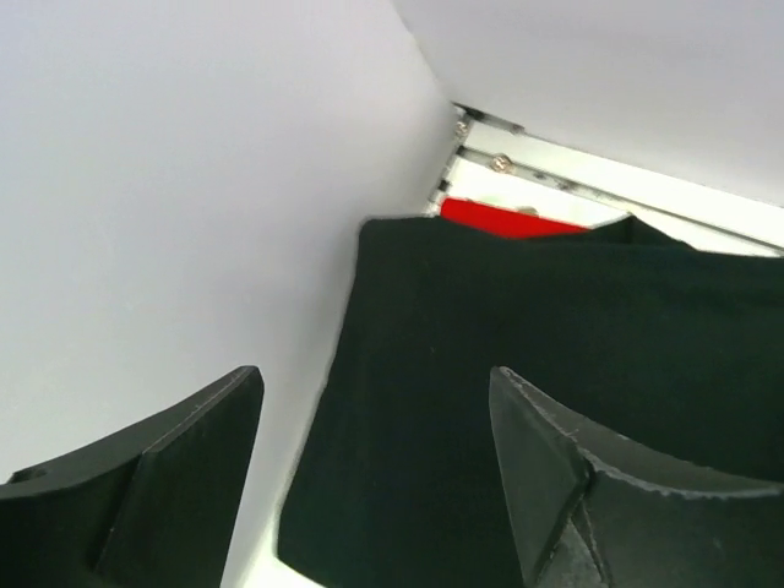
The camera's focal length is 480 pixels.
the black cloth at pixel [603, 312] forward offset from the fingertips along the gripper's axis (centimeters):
6.9
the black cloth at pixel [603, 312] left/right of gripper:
right
